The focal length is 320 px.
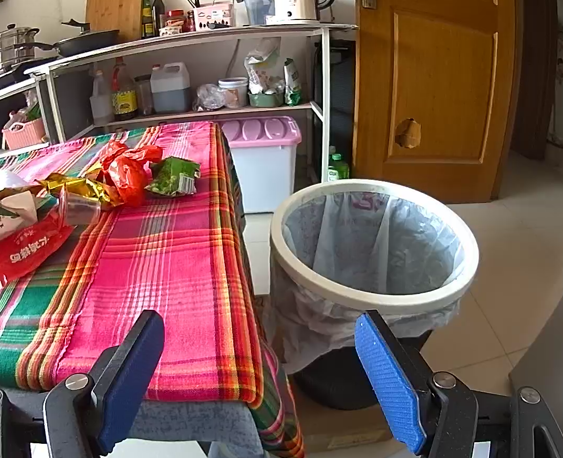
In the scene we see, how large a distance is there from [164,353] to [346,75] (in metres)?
1.23

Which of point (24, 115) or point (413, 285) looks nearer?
point (413, 285)

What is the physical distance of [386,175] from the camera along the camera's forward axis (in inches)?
49.57

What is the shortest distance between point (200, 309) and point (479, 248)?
121.6cm

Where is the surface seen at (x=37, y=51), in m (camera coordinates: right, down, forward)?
(-1.107, -0.836, 1.007)

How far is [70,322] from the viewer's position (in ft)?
0.57

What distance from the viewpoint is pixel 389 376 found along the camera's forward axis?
0.270 ft

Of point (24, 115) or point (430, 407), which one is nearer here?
point (430, 407)

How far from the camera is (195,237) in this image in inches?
10.40

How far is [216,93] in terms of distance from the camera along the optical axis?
1.22m

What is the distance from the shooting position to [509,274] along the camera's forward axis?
0.95 m

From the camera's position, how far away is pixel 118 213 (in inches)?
11.89

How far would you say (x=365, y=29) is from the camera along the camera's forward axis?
94.6cm

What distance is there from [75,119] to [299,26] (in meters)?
0.95

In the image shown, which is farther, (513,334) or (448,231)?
(513,334)

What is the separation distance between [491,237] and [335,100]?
86.2 cm

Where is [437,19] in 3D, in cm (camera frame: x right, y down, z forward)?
(60.1, -77.9, 92.2)

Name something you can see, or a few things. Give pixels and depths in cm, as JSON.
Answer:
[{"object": "wooden door", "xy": [428, 38], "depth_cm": 96.5}, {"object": "white bin", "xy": [373, 243], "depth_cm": 47.7}, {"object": "lidded plastic box", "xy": [265, 164], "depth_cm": 115.0}, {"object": "green packet", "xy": [173, 177], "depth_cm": 32.3}]
